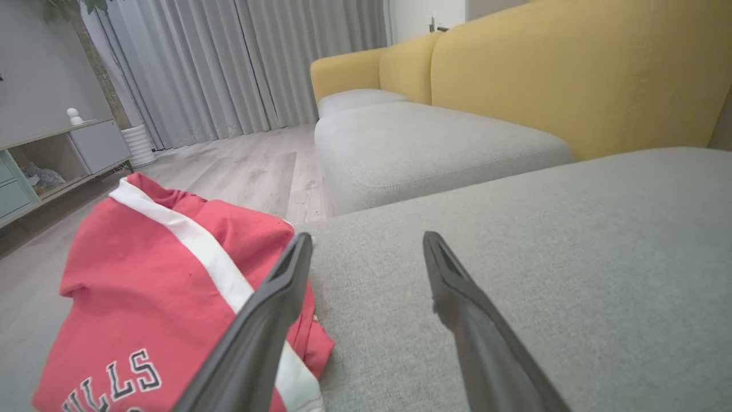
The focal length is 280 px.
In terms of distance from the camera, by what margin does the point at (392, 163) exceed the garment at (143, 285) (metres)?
Around 0.469 m.

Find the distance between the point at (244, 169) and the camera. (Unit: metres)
Around 2.034 m.

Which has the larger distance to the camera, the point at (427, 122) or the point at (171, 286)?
The point at (427, 122).

